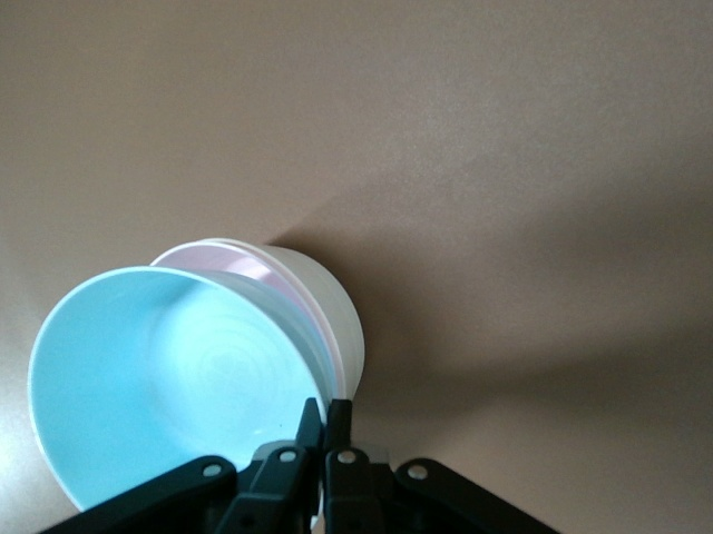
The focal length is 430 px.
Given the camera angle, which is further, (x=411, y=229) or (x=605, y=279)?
(x=411, y=229)

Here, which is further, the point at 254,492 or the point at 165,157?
the point at 165,157

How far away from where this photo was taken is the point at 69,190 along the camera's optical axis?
0.319 meters

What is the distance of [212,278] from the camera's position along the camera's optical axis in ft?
0.478

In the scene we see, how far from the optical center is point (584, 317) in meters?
0.179

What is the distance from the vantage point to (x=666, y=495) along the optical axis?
0.578 ft

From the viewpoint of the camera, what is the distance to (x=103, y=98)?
0.286 m

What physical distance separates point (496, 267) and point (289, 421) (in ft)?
0.385

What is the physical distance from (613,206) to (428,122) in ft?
0.276

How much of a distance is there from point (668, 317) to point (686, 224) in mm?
36

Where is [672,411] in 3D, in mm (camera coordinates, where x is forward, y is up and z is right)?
(170, -57, 125)

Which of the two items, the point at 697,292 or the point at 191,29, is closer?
the point at 697,292

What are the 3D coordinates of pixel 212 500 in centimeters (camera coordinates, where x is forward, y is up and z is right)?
(10.3, -5.6, -3.6)

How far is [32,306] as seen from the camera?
1.212 ft

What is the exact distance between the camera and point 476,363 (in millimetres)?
203

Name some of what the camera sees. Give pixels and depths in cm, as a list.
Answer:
- blue bowl [167, 378]: 20.2 cm
- white bowl [332, 312]: 19.3 cm

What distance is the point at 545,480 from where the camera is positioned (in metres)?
0.198

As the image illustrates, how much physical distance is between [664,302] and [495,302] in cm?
6.4
